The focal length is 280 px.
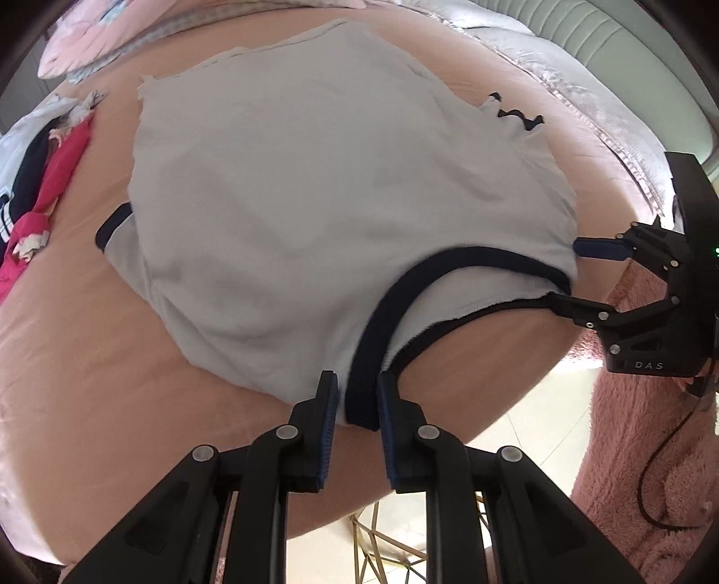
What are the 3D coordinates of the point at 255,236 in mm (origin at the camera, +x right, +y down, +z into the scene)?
(-50, -35, 129)

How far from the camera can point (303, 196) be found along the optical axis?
0.485ft

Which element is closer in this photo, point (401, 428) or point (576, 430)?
point (401, 428)

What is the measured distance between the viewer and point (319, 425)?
0.08 m

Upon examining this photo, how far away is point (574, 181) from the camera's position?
0.23 metres

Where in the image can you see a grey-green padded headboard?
(606, 49)

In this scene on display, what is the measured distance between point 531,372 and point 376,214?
5.71 inches

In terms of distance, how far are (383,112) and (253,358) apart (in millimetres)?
206

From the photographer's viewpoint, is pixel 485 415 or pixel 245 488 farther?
pixel 485 415

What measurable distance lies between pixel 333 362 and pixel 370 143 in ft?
0.49

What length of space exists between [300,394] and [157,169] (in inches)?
6.06

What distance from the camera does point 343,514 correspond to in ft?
0.39

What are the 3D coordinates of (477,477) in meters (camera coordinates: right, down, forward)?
(0.034, 0.048, 0.061)

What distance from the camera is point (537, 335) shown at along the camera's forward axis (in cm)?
16.3

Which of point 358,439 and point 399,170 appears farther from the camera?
point 399,170

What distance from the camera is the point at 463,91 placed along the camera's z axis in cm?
25.4

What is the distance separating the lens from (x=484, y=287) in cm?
16.2

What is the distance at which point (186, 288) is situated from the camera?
0.12 meters
